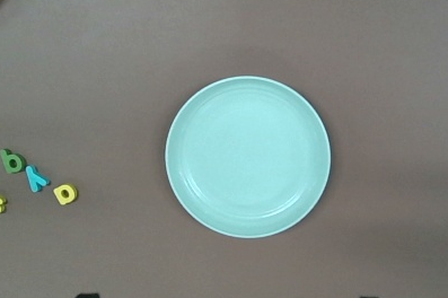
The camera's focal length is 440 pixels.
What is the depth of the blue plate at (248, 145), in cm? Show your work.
True span ≈ 19.9 cm
Edges: (165, 157), (330, 157)
Span in pixels = 330 - 165 = 165 px
Depth = focal length · true span / span in pixels = 440 · 19.9 / 165 = 53.1 cm
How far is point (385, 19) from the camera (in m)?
0.512
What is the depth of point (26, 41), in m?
0.539
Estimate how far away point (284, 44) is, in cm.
52.3
